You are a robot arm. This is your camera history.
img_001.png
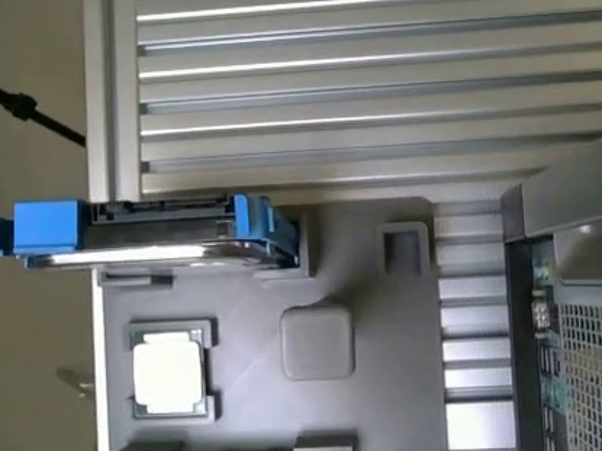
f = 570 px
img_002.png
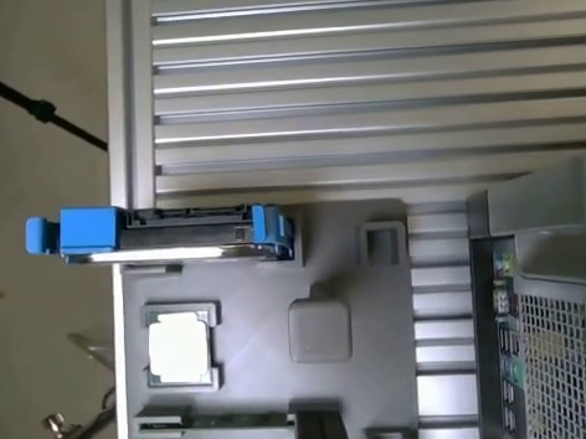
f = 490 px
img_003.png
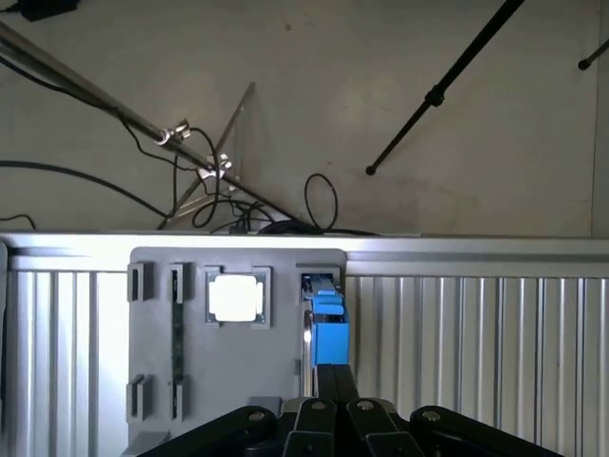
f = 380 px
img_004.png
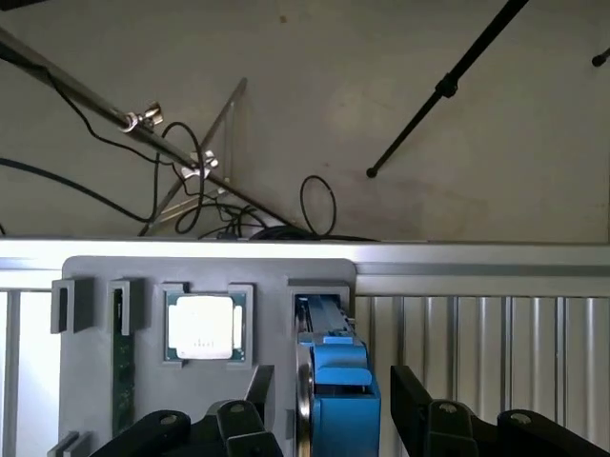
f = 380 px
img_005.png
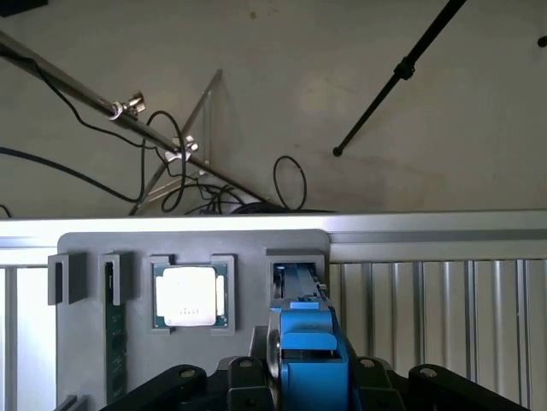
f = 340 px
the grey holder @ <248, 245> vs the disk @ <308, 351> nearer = disk
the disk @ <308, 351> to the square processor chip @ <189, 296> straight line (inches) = 6.2
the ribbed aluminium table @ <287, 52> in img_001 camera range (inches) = 15.2
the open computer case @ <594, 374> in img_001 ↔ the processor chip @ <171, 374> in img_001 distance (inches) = 9.3
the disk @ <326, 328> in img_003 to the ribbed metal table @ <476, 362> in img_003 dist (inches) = 9.3
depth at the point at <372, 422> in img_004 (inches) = 4.4
